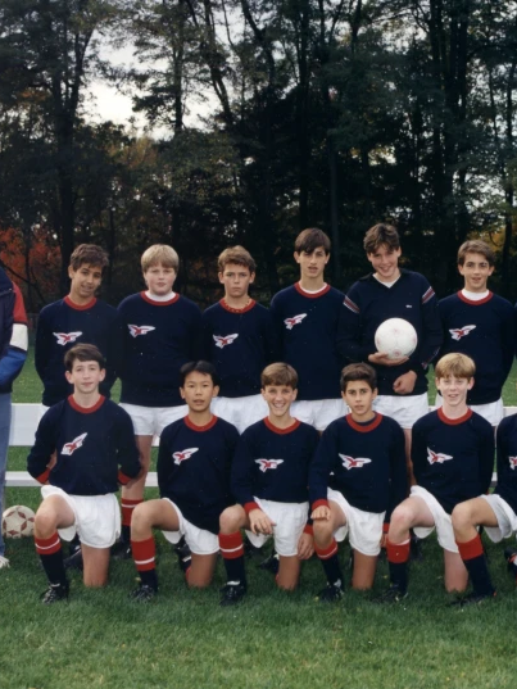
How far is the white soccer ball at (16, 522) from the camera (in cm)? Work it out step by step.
Edge pixels: (18, 505), (18, 538)
Physical size ≈ 24.0 cm
Apparent size = 538 - 505 = 33 px
Focal length ≈ 890 px
Distance from the camera = focal length * physical size / apparent size = 890 * 24.0 / 33 = 647.3 cm
